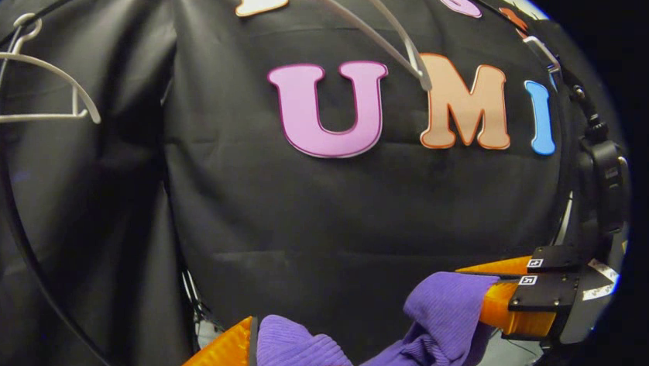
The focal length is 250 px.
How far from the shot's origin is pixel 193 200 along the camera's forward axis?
2.042 feet

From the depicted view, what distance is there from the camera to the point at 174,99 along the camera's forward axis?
23.60 inches

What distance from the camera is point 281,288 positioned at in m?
0.638

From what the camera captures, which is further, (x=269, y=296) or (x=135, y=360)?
(x=269, y=296)

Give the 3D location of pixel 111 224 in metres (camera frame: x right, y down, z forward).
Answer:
(-0.450, 0.093, 0.380)

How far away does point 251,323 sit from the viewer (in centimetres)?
11.1

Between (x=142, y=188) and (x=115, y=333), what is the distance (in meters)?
0.424

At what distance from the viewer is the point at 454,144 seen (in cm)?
61.1

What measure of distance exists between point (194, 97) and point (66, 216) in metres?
0.505

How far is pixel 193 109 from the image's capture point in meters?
0.609

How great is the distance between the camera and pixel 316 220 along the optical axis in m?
0.632

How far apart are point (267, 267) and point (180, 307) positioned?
291 mm

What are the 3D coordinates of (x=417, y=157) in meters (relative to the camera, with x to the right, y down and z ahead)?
(0.247, -0.080, 0.623)

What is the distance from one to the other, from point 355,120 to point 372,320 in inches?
25.90

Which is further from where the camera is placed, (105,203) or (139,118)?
(139,118)

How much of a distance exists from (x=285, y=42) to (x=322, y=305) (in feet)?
2.849

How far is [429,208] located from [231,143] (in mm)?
567

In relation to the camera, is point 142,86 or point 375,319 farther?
point 375,319

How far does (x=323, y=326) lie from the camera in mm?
652

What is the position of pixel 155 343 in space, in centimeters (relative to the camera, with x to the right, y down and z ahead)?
(-41.3, 47.8, 40.2)

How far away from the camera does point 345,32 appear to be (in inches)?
23.92
